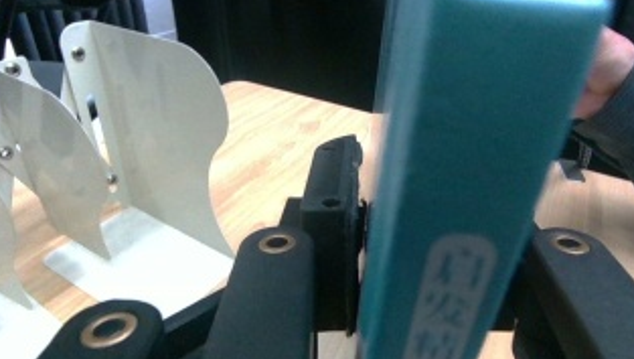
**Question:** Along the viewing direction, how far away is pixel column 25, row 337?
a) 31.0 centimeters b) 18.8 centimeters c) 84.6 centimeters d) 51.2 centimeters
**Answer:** a

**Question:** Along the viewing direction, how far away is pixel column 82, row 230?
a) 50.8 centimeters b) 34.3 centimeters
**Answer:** b

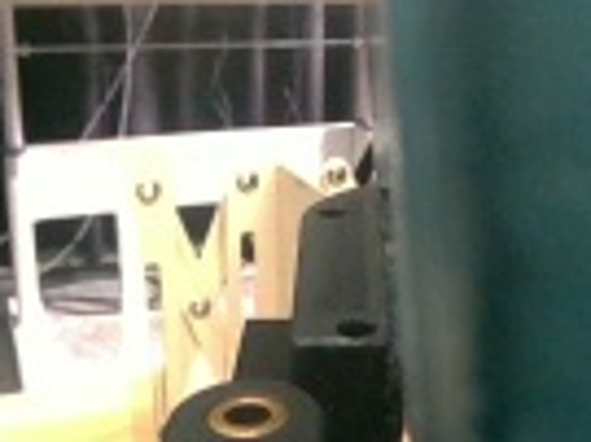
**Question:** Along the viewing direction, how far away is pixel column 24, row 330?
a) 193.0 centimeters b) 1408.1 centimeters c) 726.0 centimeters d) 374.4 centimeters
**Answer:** a

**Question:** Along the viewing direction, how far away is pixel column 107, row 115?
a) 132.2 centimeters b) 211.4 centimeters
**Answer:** b

